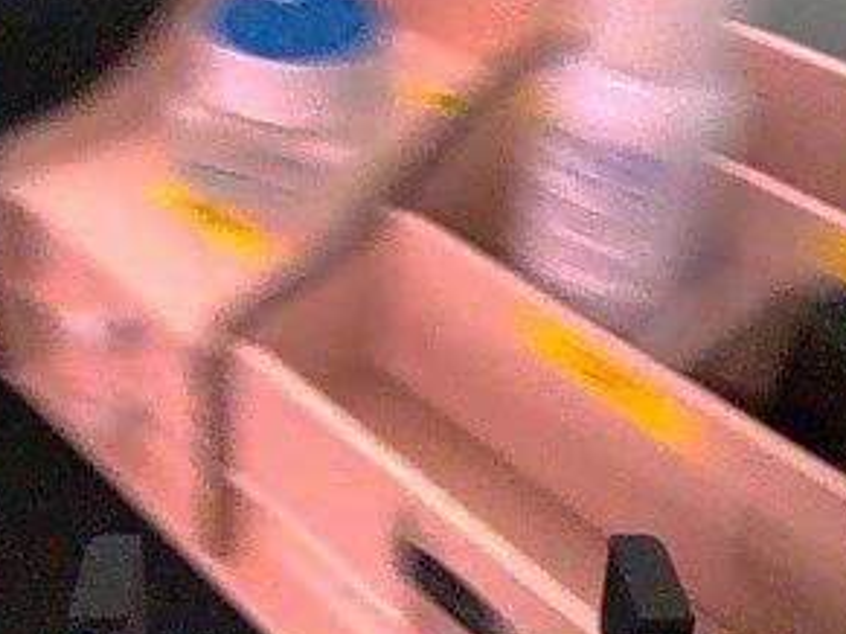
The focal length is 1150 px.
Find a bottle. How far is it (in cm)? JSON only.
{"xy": [609, 216], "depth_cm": 27.1}
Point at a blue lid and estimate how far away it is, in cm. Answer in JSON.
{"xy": [292, 21], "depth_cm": 32.2}
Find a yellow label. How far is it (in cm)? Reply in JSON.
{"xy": [550, 338], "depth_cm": 28.5}
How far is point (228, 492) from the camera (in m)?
0.322
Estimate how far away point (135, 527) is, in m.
0.354
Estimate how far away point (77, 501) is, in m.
0.362
